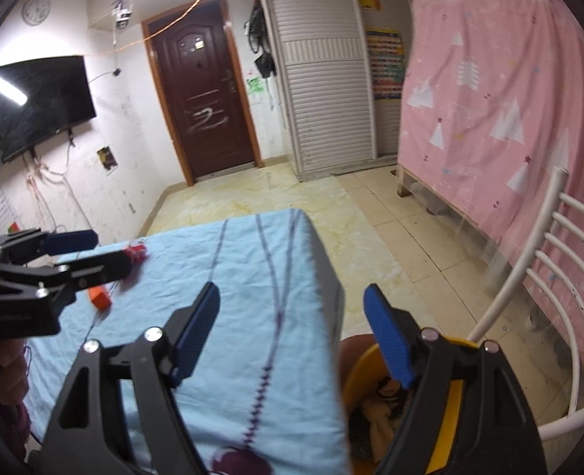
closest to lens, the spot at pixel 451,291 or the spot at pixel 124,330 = The spot at pixel 124,330
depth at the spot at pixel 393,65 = 150 cm
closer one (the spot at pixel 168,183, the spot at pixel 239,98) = The spot at pixel 239,98
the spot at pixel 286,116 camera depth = 168 cm
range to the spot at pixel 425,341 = 7 cm
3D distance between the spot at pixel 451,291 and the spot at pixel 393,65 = 184 cm
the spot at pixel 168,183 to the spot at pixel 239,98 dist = 124 cm
